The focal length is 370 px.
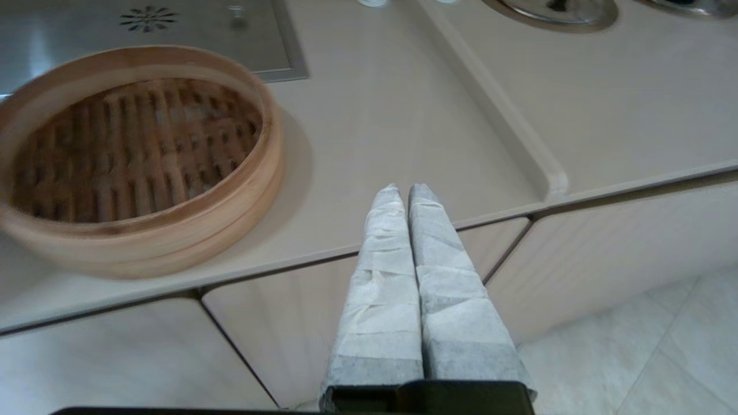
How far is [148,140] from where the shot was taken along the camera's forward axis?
0.416m

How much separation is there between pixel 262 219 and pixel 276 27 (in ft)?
1.325

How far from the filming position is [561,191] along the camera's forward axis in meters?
0.456

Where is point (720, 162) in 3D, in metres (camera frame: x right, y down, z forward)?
(0.513, -0.071, 0.539)

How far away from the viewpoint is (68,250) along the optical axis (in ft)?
1.008

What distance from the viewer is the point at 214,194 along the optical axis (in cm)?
32.5

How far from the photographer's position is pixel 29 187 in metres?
0.360

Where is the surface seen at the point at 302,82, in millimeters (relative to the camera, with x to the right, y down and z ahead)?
(-104, -193, 557)

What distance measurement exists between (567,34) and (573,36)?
13 millimetres

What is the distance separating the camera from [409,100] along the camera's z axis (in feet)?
1.814

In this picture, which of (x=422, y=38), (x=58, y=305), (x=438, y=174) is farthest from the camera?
(x=422, y=38)

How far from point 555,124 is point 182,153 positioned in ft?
1.696

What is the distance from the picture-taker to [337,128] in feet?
1.656

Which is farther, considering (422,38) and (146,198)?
(422,38)

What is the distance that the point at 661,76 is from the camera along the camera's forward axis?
2.150 feet

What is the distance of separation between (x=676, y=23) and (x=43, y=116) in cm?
111.1

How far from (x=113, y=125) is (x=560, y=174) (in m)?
0.533

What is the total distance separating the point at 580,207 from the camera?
0.493 m

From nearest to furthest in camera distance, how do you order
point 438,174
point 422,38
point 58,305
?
point 58,305, point 438,174, point 422,38

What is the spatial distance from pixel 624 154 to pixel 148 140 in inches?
24.81

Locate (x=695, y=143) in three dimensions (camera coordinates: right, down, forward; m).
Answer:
(0.494, -0.103, 0.558)

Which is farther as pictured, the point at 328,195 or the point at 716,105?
the point at 716,105
